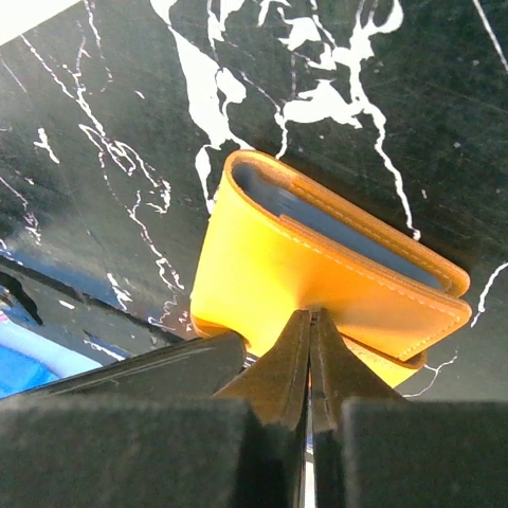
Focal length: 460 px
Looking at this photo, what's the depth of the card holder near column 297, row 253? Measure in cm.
12.2 cm

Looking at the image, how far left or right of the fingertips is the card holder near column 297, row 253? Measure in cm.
left 0.3 cm

